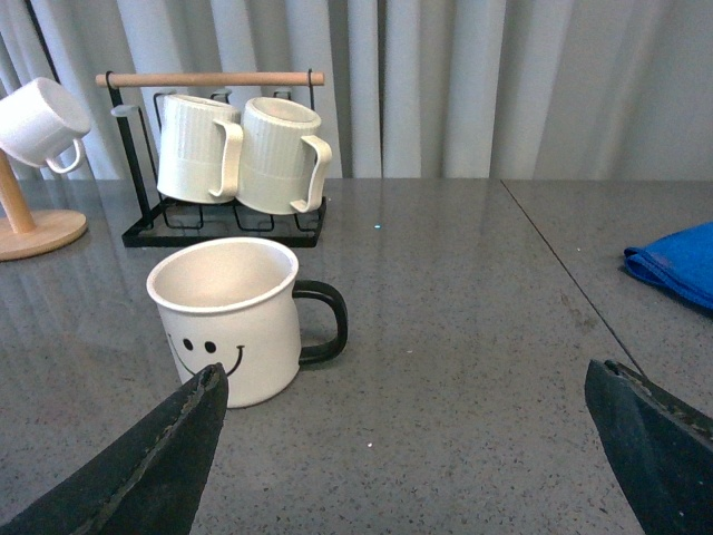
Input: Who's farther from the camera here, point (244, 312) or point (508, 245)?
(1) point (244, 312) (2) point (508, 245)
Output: 2
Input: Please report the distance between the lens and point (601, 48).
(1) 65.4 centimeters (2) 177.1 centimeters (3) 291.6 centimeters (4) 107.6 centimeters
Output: 1
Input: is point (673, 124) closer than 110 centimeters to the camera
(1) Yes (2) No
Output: 1
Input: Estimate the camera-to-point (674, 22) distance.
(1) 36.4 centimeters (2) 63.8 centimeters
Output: 2
